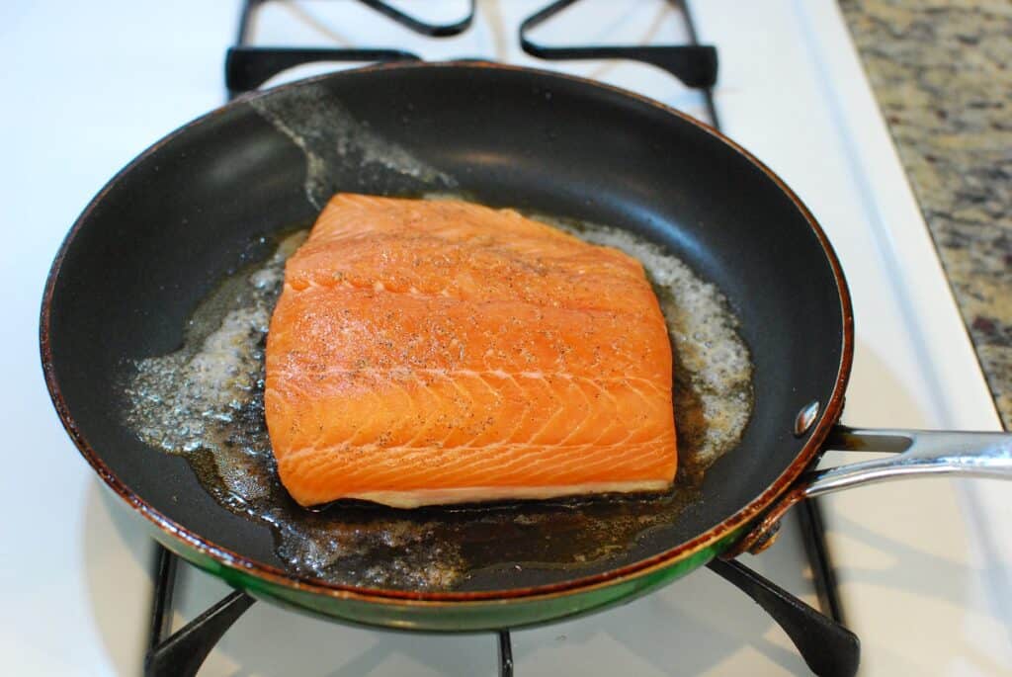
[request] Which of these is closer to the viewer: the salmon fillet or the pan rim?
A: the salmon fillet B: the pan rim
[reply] B: the pan rim
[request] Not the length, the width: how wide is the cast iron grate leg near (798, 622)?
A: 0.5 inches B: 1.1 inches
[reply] A: 0.5 inches
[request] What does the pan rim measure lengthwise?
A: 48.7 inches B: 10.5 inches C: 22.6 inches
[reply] B: 10.5 inches
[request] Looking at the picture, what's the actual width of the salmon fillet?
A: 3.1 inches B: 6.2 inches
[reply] B: 6.2 inches
